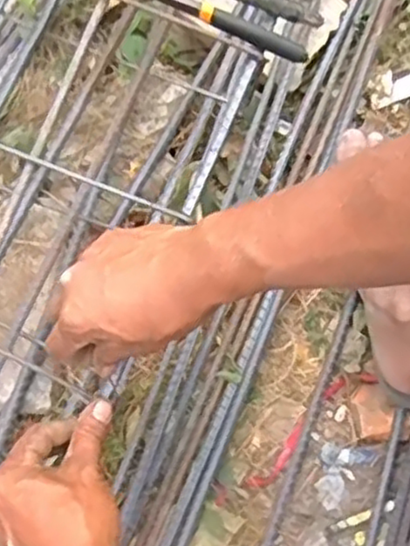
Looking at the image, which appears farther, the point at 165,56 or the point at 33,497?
the point at 165,56

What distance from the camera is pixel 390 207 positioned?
32.2 centimetres

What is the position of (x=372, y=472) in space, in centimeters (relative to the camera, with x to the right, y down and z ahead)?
(15.8, 18.8, 64.4)

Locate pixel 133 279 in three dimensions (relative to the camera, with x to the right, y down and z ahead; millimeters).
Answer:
(-44, 4, 435)

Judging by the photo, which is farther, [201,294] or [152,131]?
[152,131]

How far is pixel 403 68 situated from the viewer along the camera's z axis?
76.4 centimetres

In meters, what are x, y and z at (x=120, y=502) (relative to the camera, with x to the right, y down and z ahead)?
(-0.076, 0.208, 0.623)

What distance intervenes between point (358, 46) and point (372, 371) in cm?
34.9

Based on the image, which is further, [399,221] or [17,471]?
[17,471]

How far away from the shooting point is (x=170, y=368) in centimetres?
66.0

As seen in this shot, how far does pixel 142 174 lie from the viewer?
2.270ft

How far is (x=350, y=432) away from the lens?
66.3 centimetres

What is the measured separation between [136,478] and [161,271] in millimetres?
268

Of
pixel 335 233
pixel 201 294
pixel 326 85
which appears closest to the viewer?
pixel 335 233

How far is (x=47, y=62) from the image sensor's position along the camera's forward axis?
0.75 meters

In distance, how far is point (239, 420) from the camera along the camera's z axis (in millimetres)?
661

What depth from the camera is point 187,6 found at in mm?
574

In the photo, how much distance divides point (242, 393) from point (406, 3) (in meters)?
0.47

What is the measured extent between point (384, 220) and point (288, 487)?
39.4cm

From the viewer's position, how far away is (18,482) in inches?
17.44

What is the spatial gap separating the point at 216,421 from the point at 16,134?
1.167ft

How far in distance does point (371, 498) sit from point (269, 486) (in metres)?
0.10

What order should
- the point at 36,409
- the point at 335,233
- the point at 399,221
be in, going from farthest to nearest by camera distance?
the point at 36,409, the point at 335,233, the point at 399,221
